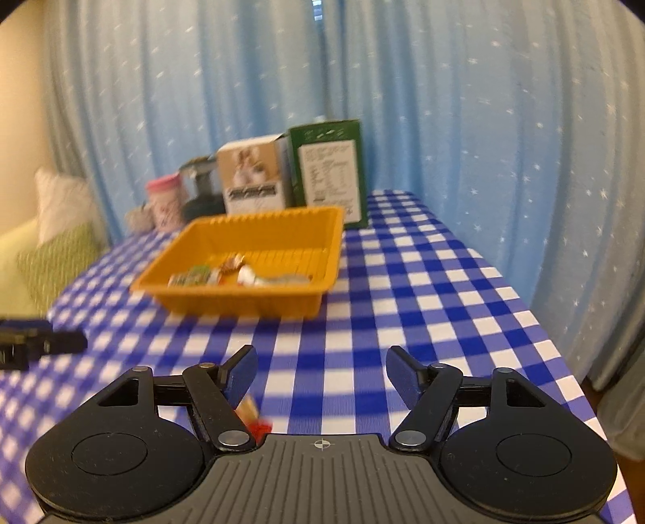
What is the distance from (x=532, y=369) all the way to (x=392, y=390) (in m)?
0.14

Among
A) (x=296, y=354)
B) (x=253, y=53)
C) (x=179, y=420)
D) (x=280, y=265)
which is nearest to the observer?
(x=179, y=420)

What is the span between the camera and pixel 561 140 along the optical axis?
589mm

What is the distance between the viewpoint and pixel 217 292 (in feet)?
1.04

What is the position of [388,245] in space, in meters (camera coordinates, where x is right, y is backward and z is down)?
(0.108, -0.483, -0.054)

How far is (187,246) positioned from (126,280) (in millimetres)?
163

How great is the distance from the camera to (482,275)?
387 millimetres

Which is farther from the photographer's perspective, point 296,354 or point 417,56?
point 417,56

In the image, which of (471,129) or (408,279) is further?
(471,129)

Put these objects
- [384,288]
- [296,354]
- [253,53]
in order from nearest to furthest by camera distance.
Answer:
[296,354]
[384,288]
[253,53]

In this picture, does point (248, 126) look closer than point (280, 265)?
No

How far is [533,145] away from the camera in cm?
63.3

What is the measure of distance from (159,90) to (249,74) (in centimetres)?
36.9

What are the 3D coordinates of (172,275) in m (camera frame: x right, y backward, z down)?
(-0.227, -0.418, -0.005)

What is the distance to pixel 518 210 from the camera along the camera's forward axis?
0.75 meters

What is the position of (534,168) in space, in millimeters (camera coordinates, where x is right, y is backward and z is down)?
(613, -667, -319)

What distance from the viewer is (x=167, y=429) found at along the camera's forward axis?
0.06 m

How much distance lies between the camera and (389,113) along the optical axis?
2.250ft

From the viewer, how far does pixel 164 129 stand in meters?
0.90

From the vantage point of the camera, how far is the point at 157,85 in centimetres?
79.8

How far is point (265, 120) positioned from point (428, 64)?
0.52 m

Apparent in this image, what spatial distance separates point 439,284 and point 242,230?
0.32 m

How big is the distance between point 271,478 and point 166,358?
0.32 m
